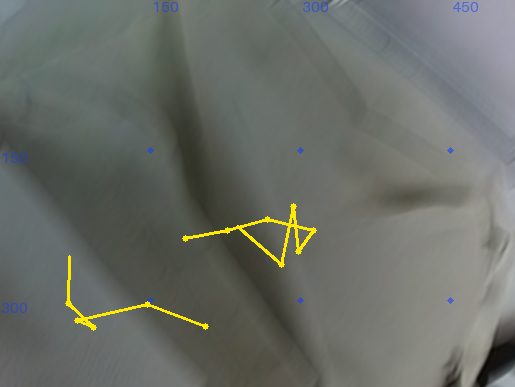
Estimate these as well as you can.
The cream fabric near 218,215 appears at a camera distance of 32.6 cm.
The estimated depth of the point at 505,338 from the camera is 43.3 cm.
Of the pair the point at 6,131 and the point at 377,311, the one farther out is the point at 377,311.
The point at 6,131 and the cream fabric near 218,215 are 11.7 cm apart.
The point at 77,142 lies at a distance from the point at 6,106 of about 4.0 cm.
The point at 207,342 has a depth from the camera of 30.2 cm.
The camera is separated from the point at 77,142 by 29.7 cm.
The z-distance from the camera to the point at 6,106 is 27.6 cm.
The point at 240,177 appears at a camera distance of 33.0 cm.
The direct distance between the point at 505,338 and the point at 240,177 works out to 24.8 cm.
